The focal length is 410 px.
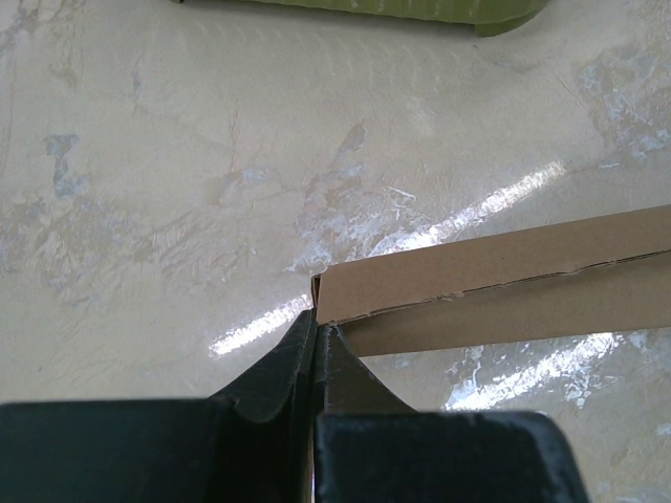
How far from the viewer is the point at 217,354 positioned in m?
0.293

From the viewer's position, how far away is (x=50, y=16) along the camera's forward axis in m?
0.351

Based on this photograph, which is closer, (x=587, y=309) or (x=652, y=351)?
(x=587, y=309)

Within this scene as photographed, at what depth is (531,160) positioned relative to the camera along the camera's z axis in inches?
10.75

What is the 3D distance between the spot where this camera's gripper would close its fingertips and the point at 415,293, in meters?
0.036

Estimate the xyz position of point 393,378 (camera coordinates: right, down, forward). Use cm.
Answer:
(3.4, 8.2, 27.1)

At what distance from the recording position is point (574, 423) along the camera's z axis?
0.251 metres

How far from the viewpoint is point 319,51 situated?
0.307 meters

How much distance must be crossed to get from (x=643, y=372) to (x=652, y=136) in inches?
5.93

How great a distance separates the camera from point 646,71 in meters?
0.267

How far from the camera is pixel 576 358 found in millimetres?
255

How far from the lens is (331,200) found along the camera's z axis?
29.2cm

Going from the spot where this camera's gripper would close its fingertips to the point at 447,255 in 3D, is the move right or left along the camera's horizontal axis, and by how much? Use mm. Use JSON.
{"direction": "right", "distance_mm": 48}

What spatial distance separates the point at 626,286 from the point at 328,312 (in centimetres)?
10.8

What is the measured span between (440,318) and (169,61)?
0.307 m

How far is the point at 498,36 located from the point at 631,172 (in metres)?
0.129

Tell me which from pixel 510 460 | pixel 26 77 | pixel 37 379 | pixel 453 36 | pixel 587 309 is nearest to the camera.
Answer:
pixel 510 460

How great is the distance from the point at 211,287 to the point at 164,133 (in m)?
0.129

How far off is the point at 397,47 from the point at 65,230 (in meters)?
0.295

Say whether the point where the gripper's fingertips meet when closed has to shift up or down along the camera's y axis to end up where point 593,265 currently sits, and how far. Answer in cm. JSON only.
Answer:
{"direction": "up", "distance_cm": 2.1}

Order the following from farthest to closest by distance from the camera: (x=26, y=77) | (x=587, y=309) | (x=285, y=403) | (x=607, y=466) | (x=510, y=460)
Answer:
(x=26, y=77)
(x=607, y=466)
(x=587, y=309)
(x=285, y=403)
(x=510, y=460)

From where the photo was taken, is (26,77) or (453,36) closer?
(453,36)

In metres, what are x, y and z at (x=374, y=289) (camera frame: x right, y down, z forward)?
(0.011, 0.012, 0.143)

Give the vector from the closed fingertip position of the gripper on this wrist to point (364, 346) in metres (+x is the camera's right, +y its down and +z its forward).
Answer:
(0.016, 0.009, 0.002)

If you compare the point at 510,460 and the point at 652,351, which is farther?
the point at 652,351

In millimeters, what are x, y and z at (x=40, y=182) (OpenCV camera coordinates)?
(-249, -59, 334)

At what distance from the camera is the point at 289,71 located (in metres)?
0.309
